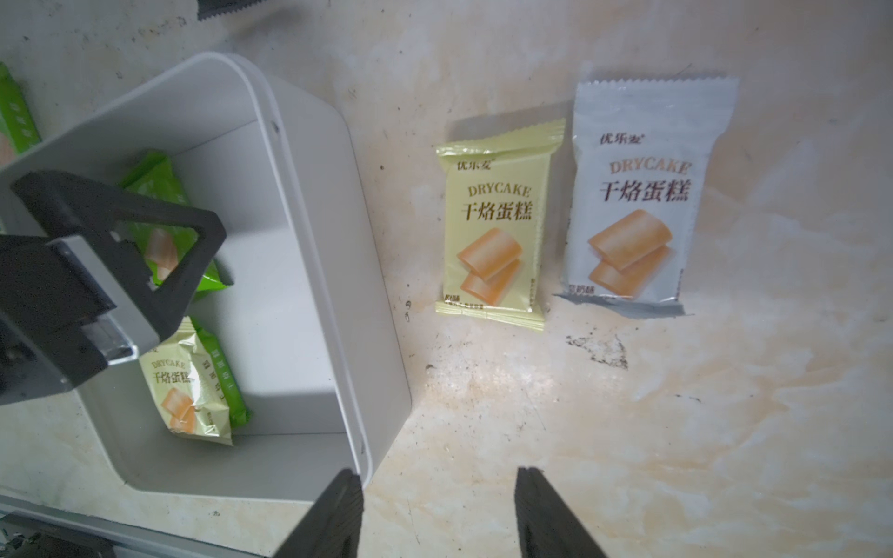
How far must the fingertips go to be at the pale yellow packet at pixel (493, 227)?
around 9.2 centimeters
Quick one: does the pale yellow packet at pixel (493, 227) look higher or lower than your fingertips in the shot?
higher
